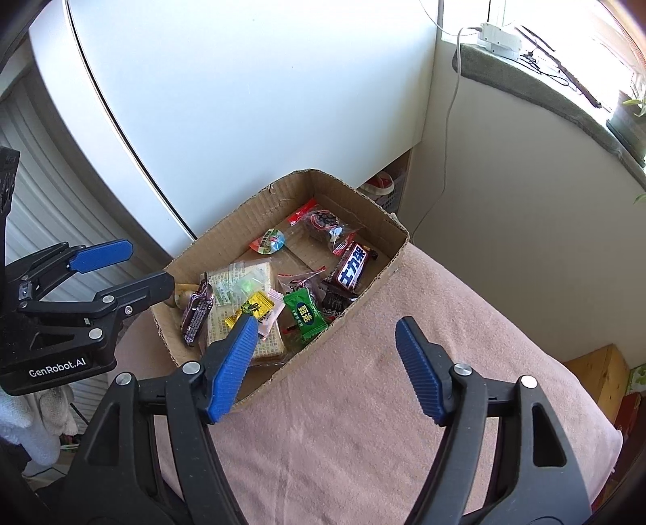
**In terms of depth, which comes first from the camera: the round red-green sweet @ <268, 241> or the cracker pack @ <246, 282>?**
cracker pack

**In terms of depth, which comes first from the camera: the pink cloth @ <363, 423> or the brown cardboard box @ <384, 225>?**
pink cloth

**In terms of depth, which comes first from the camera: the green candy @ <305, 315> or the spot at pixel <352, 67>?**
green candy @ <305, 315>

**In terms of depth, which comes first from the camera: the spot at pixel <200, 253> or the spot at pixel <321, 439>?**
spot at pixel <321, 439>

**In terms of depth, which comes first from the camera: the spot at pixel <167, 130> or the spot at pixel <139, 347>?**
spot at pixel <167, 130>

